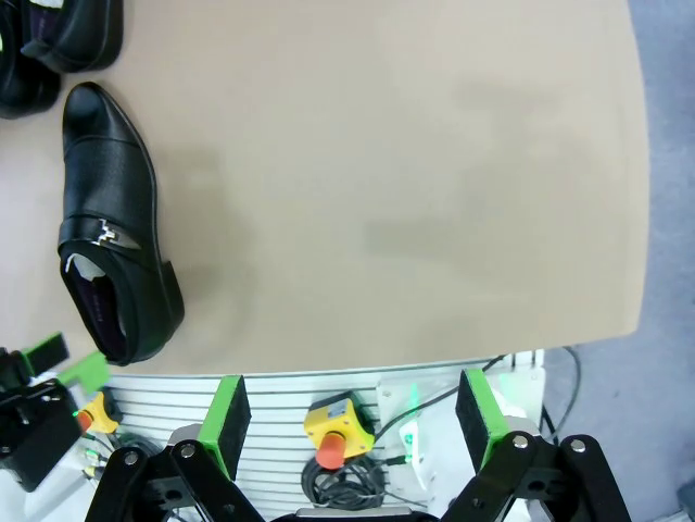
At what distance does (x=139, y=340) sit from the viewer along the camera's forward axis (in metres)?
0.31

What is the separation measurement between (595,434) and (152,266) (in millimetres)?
1845

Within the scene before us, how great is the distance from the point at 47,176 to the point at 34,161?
0.03 m

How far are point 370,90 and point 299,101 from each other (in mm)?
59

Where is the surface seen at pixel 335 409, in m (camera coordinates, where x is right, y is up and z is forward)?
(-0.016, -0.196, 0.526)

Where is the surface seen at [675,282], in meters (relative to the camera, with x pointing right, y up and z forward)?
(1.270, -0.052, 1.136)

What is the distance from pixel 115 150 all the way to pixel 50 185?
14.9 centimetres

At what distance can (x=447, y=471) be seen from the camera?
1.313 feet

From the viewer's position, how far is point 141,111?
32.0 centimetres

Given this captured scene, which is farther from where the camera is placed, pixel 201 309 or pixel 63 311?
pixel 63 311

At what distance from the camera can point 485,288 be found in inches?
13.22

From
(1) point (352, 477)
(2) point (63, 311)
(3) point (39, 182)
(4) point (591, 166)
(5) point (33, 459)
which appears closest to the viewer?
(5) point (33, 459)

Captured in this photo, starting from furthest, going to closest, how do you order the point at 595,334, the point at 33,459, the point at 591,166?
the point at 595,334 > the point at 591,166 > the point at 33,459

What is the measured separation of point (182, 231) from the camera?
35.5cm

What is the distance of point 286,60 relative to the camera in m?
0.29

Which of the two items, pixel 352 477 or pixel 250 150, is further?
pixel 352 477

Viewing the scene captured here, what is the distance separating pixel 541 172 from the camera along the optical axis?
295 millimetres

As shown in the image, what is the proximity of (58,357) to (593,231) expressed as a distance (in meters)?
0.46

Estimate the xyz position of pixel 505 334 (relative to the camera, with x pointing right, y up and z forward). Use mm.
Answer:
(150, -62, 348)

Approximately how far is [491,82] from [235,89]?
21.3 cm

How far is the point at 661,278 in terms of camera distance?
1.14 m

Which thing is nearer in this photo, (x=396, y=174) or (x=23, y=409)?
(x=23, y=409)

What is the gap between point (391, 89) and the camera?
0.29 m
